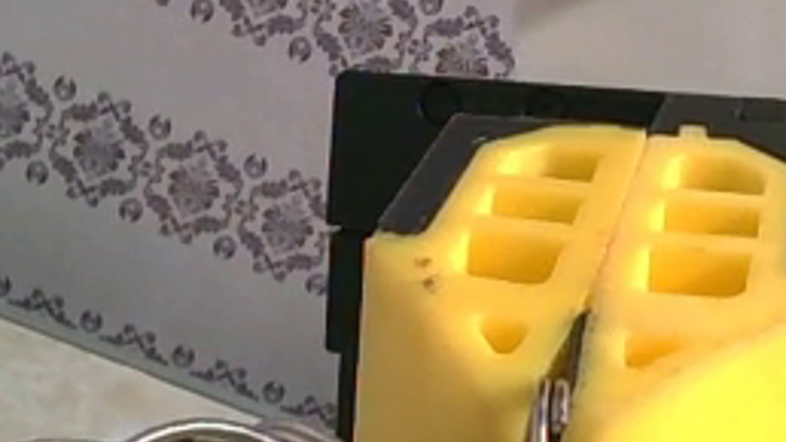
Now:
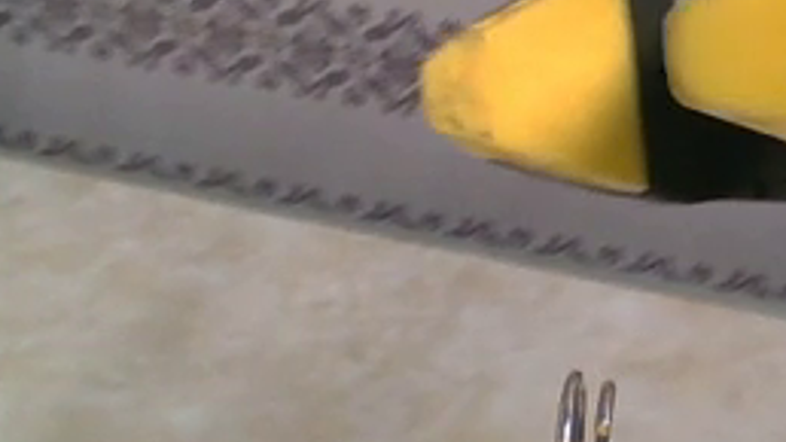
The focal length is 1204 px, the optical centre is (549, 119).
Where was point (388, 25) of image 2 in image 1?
[95, 107]
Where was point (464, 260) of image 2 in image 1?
[121, 372]
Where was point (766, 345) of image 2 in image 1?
out of view
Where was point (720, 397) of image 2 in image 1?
out of view
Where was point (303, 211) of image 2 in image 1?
out of view
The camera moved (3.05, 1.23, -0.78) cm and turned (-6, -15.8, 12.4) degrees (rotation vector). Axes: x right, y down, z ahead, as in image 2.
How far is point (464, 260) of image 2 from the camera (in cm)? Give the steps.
Match in image 1: (121, 372)
Lens distortion: small
With the camera's turn undone = (121, 372) rotated by (6, 15.8, -12.4) degrees = (518, 279)
Parallax in x = 518 - 464 = 54 px
Pixels from centre = 518 - 549 = -31 px
Depth = (focal length * move right - pixels from centre * move ahead) / parallax = (1204 * 3.05 - (-31) * (-0.78)) / 54 = (3672.2 - 24.18) / 54 = 3648.02 / 54 = 67.6 cm
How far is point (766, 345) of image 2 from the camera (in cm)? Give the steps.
Match in image 1: out of view, so can't triangulate
Depth: about 64.5 cm
